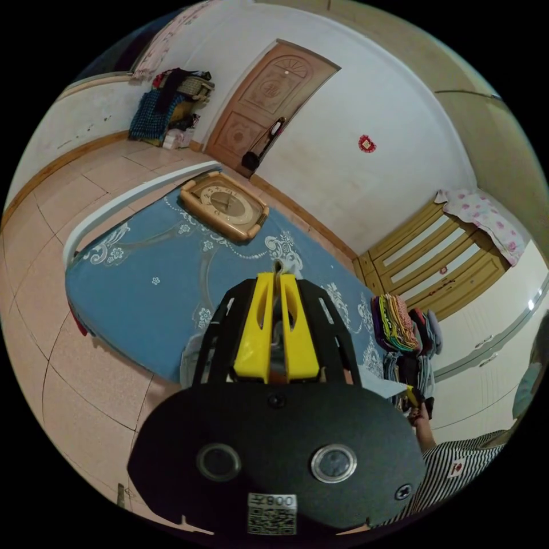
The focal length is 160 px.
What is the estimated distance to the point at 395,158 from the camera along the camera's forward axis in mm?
1811

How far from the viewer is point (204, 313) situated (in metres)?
0.49

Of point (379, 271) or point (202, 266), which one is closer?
point (202, 266)

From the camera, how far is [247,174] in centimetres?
256.3

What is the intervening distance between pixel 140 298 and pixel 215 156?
318.8cm

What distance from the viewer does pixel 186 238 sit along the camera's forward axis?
582 millimetres

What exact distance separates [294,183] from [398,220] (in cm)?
223.6

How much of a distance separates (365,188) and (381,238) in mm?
1181

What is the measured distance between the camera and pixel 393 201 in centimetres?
236.5

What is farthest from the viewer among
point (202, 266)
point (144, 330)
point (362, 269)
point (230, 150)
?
point (362, 269)

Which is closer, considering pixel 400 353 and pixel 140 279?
pixel 140 279

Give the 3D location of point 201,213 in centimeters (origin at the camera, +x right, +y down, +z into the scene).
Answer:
(-33.6, -29.1, 63.9)

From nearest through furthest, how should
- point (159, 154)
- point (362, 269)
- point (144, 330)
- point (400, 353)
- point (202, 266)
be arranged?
point (144, 330) → point (202, 266) → point (400, 353) → point (159, 154) → point (362, 269)

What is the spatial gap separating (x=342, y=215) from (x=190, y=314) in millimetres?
3151

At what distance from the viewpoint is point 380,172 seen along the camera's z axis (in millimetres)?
2086

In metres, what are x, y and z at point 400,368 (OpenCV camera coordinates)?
(0.924, 0.666, 0.867)

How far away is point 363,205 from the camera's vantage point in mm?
2592

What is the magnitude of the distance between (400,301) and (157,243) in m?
1.67

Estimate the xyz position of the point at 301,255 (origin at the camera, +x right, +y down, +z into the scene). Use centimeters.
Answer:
(16.6, -14.7, 102.5)

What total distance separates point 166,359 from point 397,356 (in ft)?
4.76

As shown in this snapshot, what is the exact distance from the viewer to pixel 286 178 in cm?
255.2

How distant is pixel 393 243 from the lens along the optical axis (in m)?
2.64

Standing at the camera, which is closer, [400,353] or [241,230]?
[241,230]
